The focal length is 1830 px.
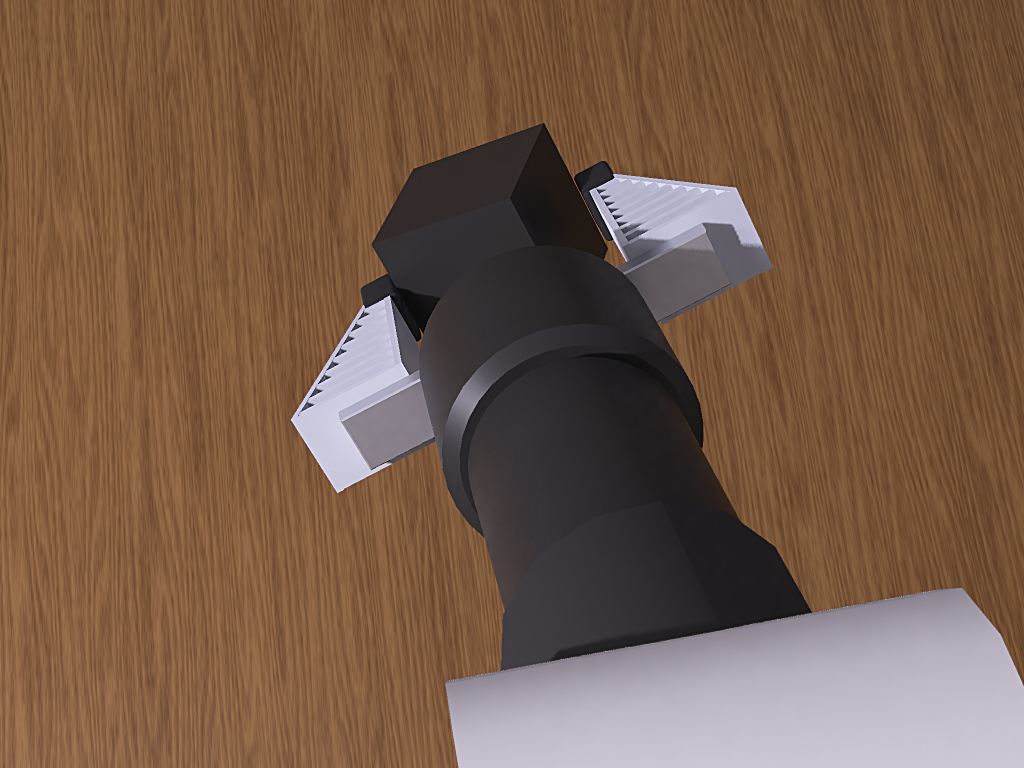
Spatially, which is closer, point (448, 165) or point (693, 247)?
point (693, 247)

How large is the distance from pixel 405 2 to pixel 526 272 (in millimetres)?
1361

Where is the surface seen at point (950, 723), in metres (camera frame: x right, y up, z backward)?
(0.064, -0.050, -0.269)

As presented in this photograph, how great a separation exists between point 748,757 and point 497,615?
1.29 m

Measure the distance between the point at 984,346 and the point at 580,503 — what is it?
1.33 m

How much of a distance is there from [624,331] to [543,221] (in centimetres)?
11.7

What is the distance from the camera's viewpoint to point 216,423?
1616 millimetres

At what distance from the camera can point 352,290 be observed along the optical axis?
1.66 m

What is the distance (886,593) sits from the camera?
1.55 metres

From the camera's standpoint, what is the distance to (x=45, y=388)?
1.63 m

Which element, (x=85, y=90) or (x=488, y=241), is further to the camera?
(x=85, y=90)

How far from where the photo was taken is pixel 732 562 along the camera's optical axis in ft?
1.09

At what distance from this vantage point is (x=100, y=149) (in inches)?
67.47

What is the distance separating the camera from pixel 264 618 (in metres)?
1.55

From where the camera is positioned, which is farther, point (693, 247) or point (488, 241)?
point (488, 241)

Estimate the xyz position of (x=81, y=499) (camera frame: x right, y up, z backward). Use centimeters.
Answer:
(-37.4, -10.0, -159.2)

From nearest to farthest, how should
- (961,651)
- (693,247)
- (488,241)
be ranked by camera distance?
(961,651) → (693,247) → (488,241)

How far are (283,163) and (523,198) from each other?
121.0 cm

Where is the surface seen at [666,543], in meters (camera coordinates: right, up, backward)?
(0.028, -0.029, -0.334)

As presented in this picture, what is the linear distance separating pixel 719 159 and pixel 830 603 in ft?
1.41

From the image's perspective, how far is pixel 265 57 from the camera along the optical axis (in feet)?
5.73

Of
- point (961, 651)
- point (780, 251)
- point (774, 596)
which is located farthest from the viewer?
point (780, 251)

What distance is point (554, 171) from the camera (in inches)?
21.71
